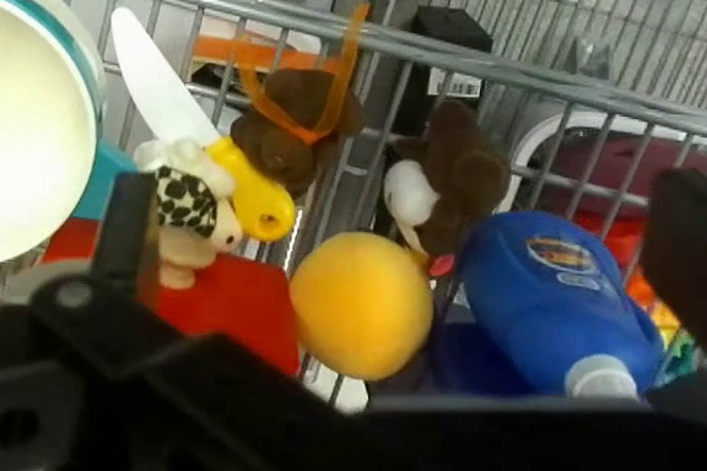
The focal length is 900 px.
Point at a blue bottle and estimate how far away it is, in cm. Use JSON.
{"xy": [575, 334], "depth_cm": 36.2}
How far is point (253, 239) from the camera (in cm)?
44.1
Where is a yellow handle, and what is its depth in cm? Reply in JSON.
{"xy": [264, 205], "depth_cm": 42.4}
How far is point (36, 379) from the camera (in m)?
0.10
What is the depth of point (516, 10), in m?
1.05
